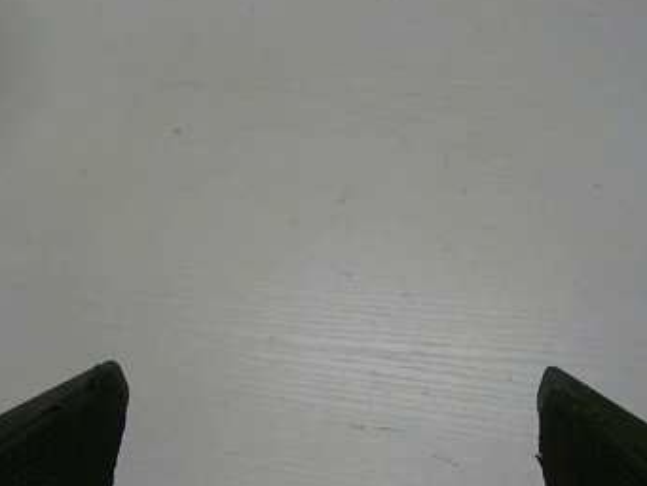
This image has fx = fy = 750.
I'd like the distance from the camera to the spot at 287,63.
=> 536 millimetres.
I'd like the distance from the camera to the spot at 36,90.
=> 559 millimetres.
I'd like the distance from the camera to the spot at 306,33.
=> 547 millimetres.
I'd like the distance from the camera to the spot at 295,333.
=> 439 millimetres.
I'd like the distance from the camera to the spot at 86,111.
=> 542 millimetres.
